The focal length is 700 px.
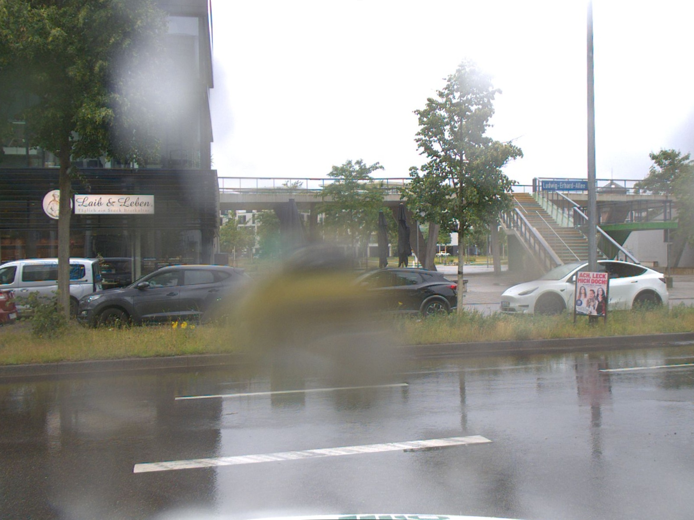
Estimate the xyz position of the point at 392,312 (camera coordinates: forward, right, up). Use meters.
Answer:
(15.59, 1.01, -1.12)

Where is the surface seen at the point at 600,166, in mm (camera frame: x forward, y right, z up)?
(14519, 5279, 1866)

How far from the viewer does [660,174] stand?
78025 millimetres

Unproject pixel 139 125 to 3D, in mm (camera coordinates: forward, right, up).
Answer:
(13510, -3982, 2472)

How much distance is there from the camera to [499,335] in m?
13.3

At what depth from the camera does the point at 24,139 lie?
1299 cm

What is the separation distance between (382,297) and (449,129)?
4.39 m

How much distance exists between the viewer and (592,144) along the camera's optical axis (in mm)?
14663

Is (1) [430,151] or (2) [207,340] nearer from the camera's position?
(2) [207,340]

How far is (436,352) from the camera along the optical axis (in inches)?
495

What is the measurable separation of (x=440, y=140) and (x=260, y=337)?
6.63 m

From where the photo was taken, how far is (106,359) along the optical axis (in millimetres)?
11580

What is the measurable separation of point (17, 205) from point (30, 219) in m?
4.57

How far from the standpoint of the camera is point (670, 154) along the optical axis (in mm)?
77140

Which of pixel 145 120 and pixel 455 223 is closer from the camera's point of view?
pixel 145 120

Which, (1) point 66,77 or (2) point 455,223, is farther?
(2) point 455,223

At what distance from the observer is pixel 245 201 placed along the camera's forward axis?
52389mm

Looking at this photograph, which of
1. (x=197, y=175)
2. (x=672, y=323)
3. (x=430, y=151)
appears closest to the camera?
(x=672, y=323)

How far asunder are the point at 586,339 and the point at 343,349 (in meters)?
4.81

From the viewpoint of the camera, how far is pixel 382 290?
18098 millimetres

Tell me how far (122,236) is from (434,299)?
67.7 feet

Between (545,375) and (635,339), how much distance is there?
6.44ft

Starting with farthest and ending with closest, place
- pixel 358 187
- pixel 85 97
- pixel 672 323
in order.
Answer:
pixel 358 187
pixel 672 323
pixel 85 97
